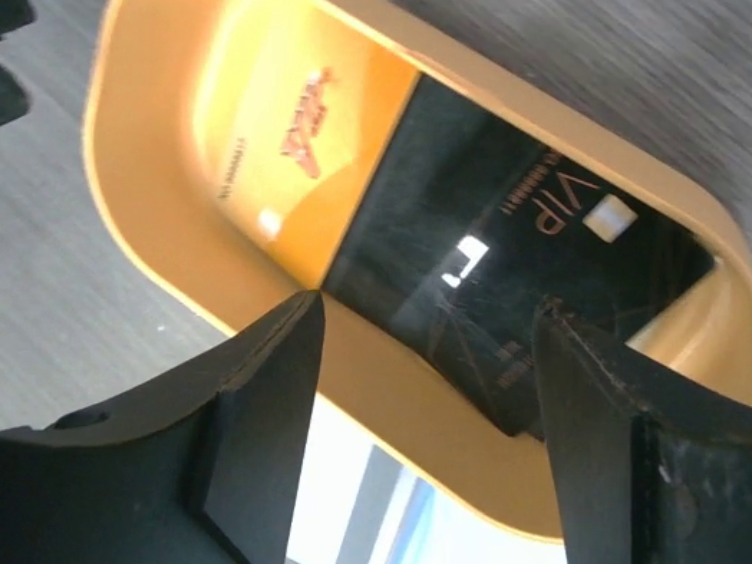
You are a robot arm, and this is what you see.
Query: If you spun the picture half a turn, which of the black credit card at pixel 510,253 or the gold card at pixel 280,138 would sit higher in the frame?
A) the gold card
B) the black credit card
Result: B
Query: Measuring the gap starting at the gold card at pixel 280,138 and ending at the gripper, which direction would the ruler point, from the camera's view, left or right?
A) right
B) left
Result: A
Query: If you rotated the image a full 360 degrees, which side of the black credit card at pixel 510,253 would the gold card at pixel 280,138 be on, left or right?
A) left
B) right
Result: A
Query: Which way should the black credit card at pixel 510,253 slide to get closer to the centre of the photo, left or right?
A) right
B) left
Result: B
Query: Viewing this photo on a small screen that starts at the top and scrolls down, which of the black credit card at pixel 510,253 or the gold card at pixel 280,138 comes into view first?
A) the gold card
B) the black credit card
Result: A
